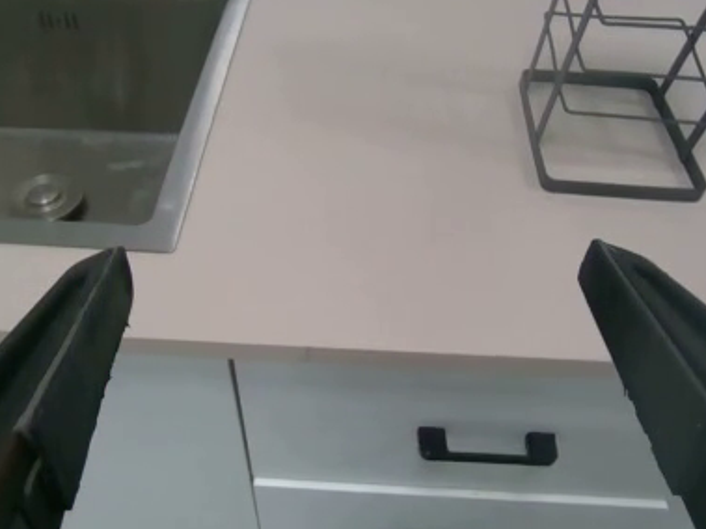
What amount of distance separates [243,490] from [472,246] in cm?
32.3

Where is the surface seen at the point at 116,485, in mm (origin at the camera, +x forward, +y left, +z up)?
(559, 226, -211)

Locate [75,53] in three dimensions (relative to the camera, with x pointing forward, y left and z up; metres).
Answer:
(0.696, 0.322, 0.245)

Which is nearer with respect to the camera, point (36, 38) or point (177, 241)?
point (177, 241)

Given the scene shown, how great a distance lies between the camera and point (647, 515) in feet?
1.874

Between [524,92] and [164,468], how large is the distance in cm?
46.2

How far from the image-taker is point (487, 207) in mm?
453

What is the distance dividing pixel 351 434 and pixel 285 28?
1.322 feet

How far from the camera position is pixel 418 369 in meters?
0.365

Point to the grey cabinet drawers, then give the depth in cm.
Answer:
(485, 444), 48.1 cm

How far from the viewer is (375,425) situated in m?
0.457

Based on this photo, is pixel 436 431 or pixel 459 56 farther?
pixel 459 56

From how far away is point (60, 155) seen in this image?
730 millimetres

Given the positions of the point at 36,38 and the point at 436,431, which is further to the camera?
the point at 36,38

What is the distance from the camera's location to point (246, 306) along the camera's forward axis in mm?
372

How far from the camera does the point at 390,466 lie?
20.45 inches

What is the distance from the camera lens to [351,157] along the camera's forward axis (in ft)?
1.578

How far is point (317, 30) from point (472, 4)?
18.2cm
